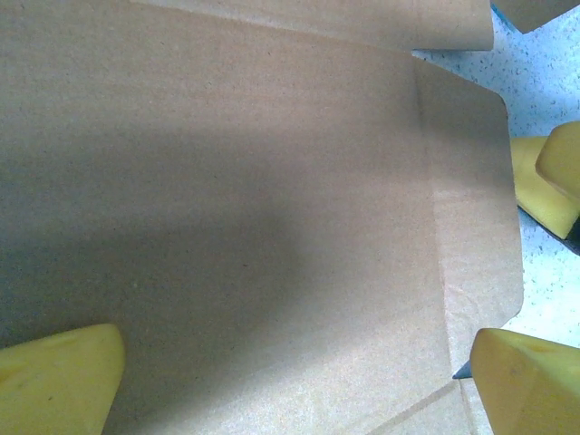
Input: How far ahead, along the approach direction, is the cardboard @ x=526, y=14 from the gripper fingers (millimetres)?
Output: 181 millimetres
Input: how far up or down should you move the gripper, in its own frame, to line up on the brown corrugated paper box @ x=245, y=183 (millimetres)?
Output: up by 29 millimetres
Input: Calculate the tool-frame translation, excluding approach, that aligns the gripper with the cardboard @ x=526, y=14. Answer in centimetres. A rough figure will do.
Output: right by 14 centimetres, then up by 9 centimetres
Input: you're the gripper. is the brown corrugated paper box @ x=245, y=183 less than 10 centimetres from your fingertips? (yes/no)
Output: yes
